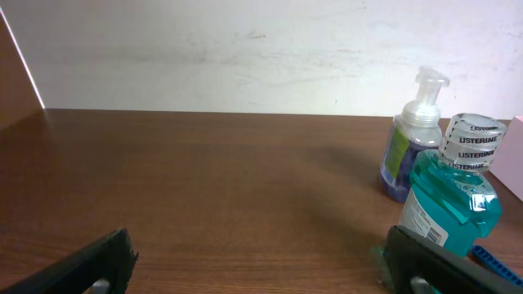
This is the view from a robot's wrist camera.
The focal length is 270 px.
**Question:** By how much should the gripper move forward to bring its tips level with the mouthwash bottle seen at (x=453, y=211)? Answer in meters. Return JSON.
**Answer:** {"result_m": 0.089}

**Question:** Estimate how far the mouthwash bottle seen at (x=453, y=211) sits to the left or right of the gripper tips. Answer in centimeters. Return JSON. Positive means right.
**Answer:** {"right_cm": 14.6}

